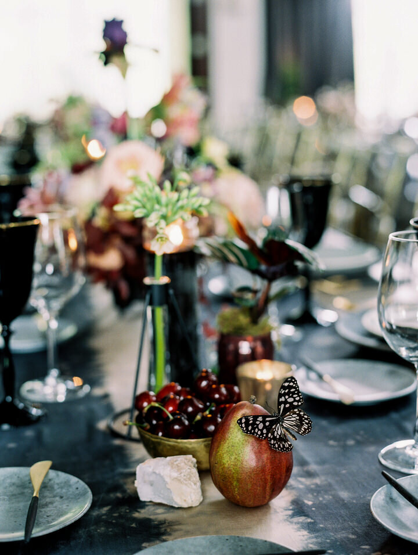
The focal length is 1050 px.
Out of the clear wine glass at (54,296) and the metal stand, the one that is bigger in person is the clear wine glass.
The longest visible dimension of the black wine glass at (307,224) is 0.19 m.
The estimated distance from the metal stand at (151,299) to the clear wine glass at (54,296) is 0.18 m.
